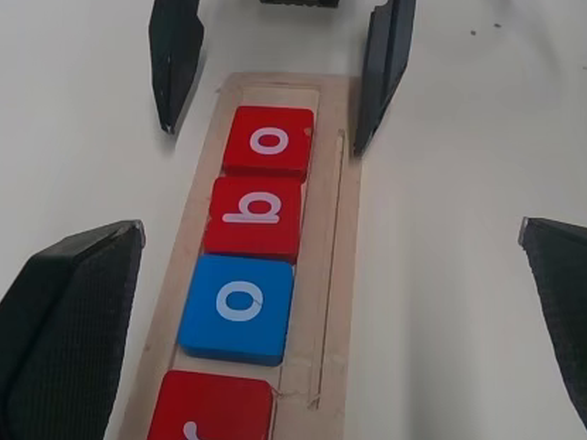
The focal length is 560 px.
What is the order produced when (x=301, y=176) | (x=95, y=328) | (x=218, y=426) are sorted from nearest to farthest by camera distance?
(x=95, y=328)
(x=218, y=426)
(x=301, y=176)

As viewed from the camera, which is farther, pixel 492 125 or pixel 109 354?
pixel 492 125

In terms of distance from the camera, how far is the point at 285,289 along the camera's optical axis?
17.8 centimetres

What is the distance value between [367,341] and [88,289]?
0.118 m

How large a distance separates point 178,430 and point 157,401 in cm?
1.1

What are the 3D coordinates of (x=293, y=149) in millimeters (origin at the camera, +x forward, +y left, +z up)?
(210, 0, 27)

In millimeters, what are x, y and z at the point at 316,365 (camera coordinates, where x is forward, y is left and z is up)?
(174, -7, -45)

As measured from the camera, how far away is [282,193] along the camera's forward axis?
0.199 metres

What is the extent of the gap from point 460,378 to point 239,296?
7.3cm

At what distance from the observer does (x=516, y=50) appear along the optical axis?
0.257 metres

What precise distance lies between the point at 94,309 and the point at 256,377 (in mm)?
98

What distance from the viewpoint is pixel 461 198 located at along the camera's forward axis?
0.690 ft

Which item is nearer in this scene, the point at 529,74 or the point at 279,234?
the point at 279,234

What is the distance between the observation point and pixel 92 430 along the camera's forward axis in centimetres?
7.8

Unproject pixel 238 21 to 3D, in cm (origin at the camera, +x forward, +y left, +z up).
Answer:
(27.5, 2.8, 10.0)

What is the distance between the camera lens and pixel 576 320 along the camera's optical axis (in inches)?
3.45

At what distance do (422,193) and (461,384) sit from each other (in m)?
0.072

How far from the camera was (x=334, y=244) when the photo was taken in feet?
0.651

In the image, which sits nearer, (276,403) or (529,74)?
(276,403)

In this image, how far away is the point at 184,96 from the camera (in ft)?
0.773

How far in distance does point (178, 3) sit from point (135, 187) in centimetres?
7.8

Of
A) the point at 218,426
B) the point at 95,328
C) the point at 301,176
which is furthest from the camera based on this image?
the point at 301,176

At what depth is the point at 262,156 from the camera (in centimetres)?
20.9
